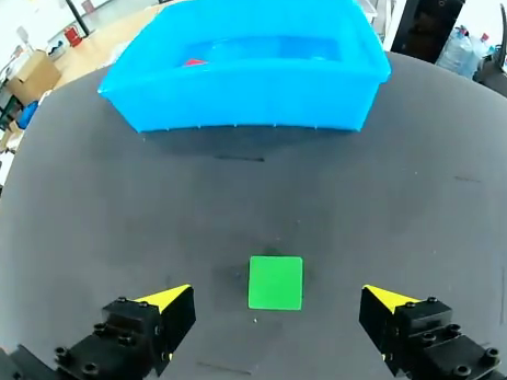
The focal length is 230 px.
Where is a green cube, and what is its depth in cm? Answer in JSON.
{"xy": [276, 283], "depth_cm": 11.9}
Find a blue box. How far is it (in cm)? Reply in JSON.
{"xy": [240, 101], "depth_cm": 15.7}
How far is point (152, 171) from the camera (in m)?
0.17
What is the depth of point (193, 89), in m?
0.14
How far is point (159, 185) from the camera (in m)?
0.17
